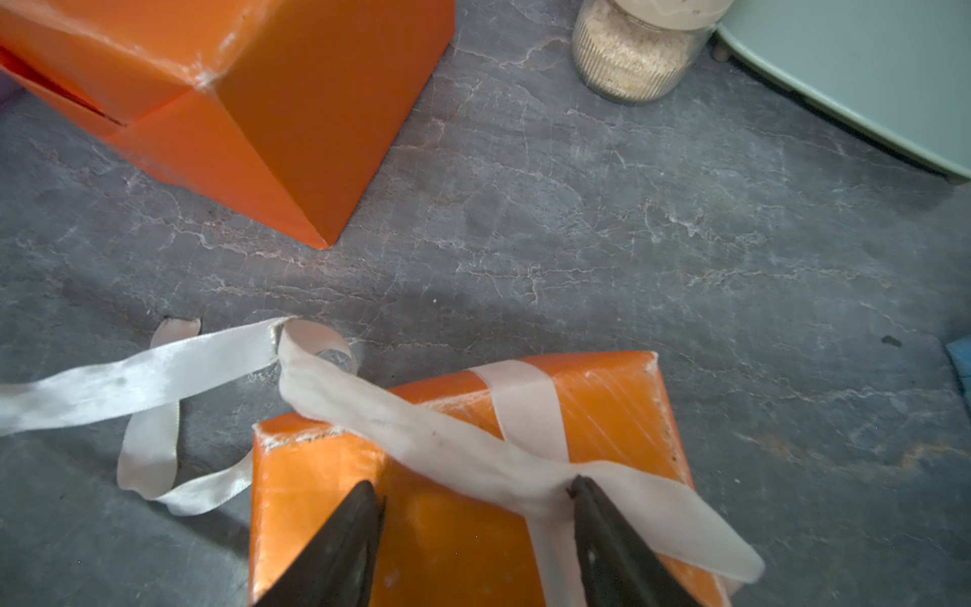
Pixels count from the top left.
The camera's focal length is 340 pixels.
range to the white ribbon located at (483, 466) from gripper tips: 0.4 in
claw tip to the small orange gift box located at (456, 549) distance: 0.5 in
